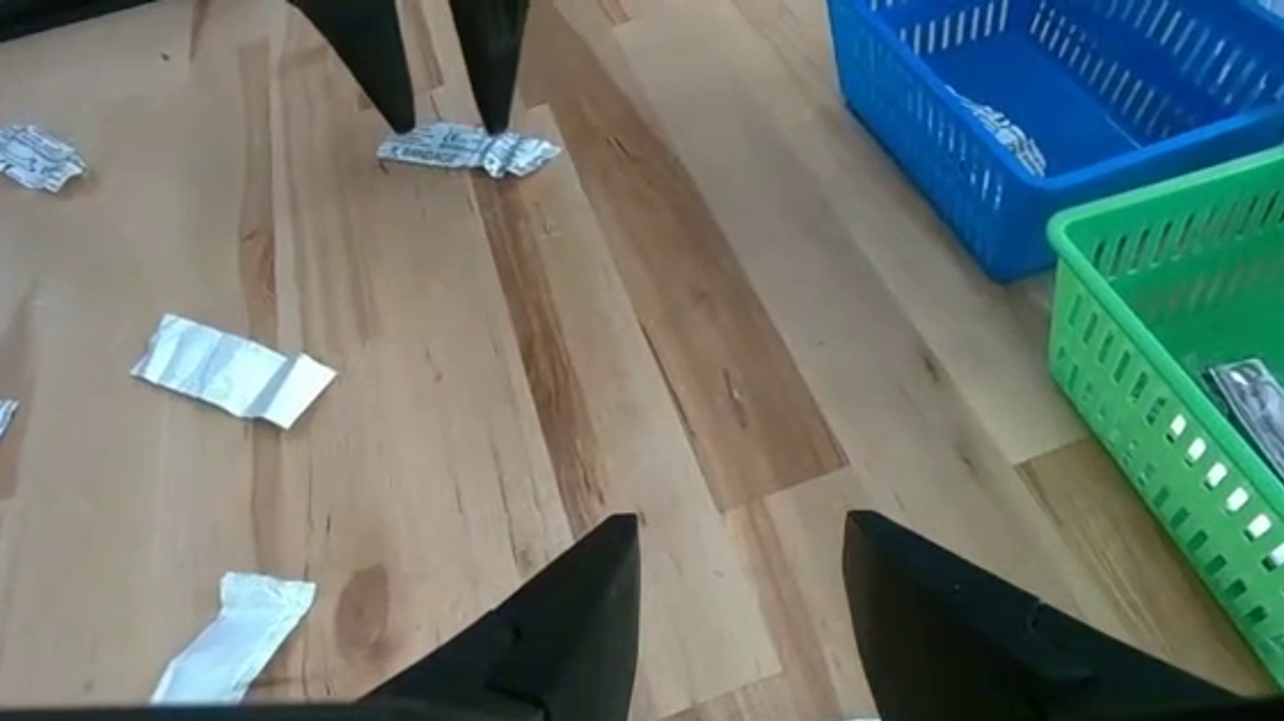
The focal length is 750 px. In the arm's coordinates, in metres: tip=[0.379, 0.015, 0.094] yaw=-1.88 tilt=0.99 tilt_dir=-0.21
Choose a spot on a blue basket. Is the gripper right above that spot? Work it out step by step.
Blue basket: pixel (1154, 88)
Where the gripper would land: (786, 714)
Offset right in the image ≈ 0.157 m
Offset up in the image ≈ 0.213 m
Image right, in the arm's axes = (cos(yaw), sin(yaw)) = (cos(-1.88), sin(-1.88)) = (-0.304, -0.953)
Image up, in the arm's axes = (-sin(yaw), cos(yaw)) = (0.953, -0.304)
Move = offset right × image right + offset up × image up = 0.157 × (-0.304, -0.953) + 0.213 × (0.953, -0.304) = (0.155, -0.214) m
Target = tip + move = (0.379, 0.015) + (0.155, -0.214) = (0.534, -0.199) m
Length of the move = √(0.155² + (-0.214)²) = 0.264 m
Lined up (within 0.02 m)? 0.264 ≥ 0.02, so no
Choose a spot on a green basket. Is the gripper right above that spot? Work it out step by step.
Green basket: pixel (1230, 264)
Where the gripper would land: (786, 714)
Offset right in the image ≈ 0.147 m
Offset up in the image ≈ 0.121 m
Image right, in the arm's axes = (cos(yaw), sin(yaw)) = (cos(-1.88), sin(-1.88)) = (-0.304, -0.953)
Image up, in the arm's axes = (-sin(yaw), cos(yaw)) = (0.953, -0.304)
Move = offset right × image right + offset up × image up = 0.147 × (-0.304, -0.953) + 0.121 × (0.953, -0.304) = (0.071, -0.177) m
Target = tip + move = (0.379, 0.015) + (0.071, -0.177) = (0.450, -0.162) m
Length of the move = √(0.071² + (-0.177)²) = 0.191 m
Lined up (within 0.02 m)? 0.191 ≥ 0.02, so no
